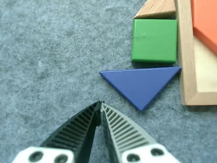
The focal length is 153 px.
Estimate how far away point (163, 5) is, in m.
0.119
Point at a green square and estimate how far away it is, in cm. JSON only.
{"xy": [154, 40], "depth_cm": 11.7}
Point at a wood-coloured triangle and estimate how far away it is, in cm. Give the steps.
Position in the image: (158, 10)
Edge pixels: (140, 9), (175, 9)
Size in the image = 175 - 140 = 35 px
True size ≈ 2.6 cm
Distance from the camera = focal length × true size / size in the image = 153 × 2.6 / 35 = 11.4 cm
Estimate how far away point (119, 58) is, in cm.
12.9
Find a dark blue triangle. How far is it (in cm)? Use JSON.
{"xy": [142, 82], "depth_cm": 11.6}
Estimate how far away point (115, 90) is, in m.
0.127
